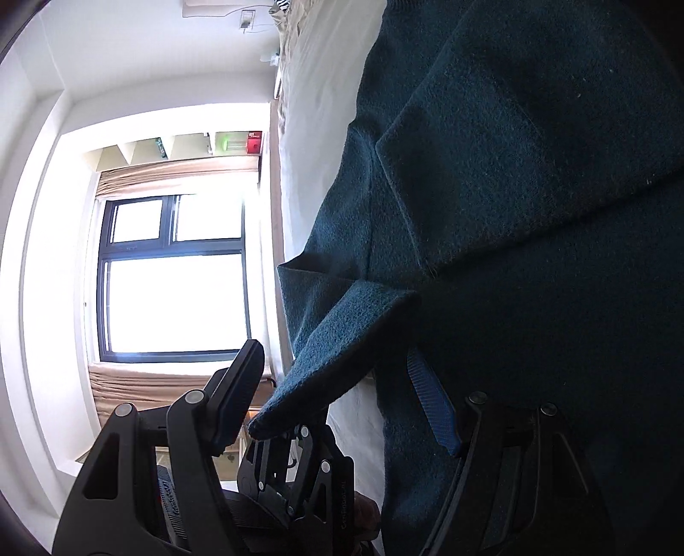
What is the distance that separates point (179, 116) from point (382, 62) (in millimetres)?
1816

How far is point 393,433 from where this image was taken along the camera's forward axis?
0.527 ft

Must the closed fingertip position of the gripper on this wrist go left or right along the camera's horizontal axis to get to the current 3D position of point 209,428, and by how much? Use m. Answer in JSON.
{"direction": "left", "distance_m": 0.040}

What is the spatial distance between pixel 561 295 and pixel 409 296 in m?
0.069

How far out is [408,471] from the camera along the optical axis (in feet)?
0.451

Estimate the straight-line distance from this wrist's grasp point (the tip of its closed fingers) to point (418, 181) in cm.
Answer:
9.6

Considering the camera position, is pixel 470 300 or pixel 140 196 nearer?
pixel 470 300

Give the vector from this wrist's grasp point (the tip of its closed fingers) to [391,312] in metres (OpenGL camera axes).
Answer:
(0.024, 0.020, 0.010)

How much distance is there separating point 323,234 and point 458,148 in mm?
166

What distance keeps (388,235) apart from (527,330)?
0.109m

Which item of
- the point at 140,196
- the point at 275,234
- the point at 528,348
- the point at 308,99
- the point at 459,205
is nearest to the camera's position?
the point at 528,348

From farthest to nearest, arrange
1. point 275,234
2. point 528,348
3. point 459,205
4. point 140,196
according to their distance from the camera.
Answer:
point 140,196, point 275,234, point 459,205, point 528,348

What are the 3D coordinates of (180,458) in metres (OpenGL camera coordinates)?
(-0.040, -0.046, -0.046)

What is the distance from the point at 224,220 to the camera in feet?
6.739

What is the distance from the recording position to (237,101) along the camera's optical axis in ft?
4.422

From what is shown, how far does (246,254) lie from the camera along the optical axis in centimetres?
205.2

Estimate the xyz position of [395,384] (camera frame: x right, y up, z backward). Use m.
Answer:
(0.040, -0.074, -0.165)

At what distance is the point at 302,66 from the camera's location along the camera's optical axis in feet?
1.339

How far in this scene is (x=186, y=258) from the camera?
1920 mm

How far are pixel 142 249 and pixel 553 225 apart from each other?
2.452 meters

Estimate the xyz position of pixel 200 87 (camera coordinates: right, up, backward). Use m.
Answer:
(-0.922, 1.272, -1.273)

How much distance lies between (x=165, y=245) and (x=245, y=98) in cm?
132.9

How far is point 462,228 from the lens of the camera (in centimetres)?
10.7

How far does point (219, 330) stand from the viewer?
1.924 m

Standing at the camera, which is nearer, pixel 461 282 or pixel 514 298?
pixel 514 298

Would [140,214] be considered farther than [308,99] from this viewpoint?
Yes

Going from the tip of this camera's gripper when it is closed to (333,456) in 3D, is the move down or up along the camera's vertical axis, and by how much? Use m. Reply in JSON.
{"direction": "down", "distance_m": 0.068}
